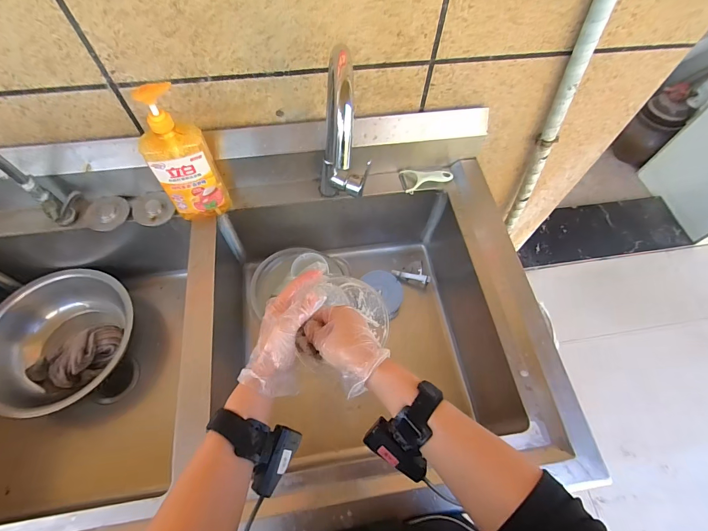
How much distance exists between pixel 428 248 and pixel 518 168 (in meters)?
0.32

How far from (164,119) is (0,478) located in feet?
2.57

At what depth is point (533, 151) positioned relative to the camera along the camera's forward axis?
0.87 metres

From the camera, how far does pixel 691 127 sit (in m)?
1.47

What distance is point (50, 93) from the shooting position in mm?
590

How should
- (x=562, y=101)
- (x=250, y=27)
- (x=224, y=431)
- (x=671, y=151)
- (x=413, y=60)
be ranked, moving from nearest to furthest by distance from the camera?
(x=224, y=431)
(x=250, y=27)
(x=413, y=60)
(x=562, y=101)
(x=671, y=151)

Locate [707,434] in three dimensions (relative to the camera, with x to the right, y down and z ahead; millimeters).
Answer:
(1169, 559, 1167)

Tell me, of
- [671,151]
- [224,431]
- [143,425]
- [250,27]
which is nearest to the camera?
[224,431]

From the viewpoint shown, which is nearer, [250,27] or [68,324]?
[250,27]

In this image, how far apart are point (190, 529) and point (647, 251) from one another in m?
1.84

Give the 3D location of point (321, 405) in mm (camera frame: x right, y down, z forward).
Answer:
(-74, 323, 813)

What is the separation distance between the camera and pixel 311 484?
0.53 metres

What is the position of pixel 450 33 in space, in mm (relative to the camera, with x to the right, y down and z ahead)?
(166, -397, 605)

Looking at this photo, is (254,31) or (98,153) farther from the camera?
(98,153)

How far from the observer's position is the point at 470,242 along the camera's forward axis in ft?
2.37

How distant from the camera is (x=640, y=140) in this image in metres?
1.62

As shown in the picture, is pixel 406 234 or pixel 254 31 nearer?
pixel 254 31

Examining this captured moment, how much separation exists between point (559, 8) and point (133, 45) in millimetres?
692

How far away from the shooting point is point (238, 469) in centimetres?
34.0

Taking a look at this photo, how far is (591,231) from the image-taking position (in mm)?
1513

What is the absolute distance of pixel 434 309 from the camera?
908 millimetres

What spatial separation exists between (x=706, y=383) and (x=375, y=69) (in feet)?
4.87

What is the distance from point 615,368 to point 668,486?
41.4 centimetres
